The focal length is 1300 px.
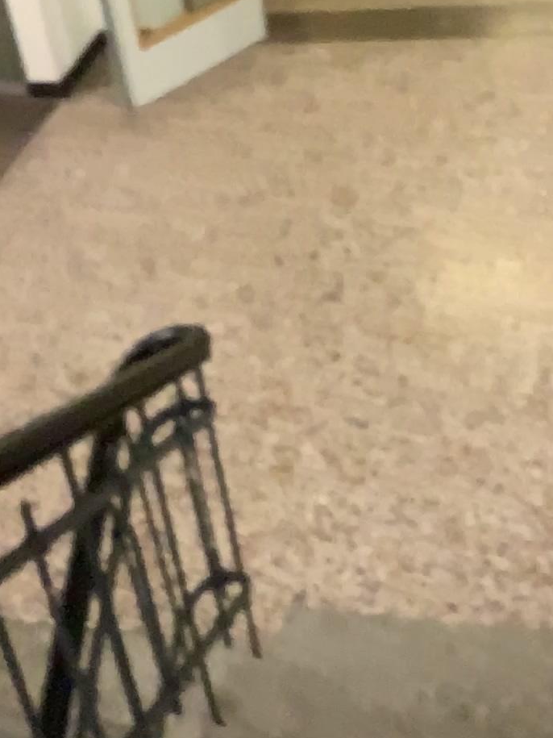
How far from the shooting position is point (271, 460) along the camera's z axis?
4.06m

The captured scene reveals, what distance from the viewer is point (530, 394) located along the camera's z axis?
415 centimetres

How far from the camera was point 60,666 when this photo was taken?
2.19 meters

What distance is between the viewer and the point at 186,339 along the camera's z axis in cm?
271

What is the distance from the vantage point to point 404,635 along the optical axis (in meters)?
3.22

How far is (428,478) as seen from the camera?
391 cm

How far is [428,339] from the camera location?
4.45 m
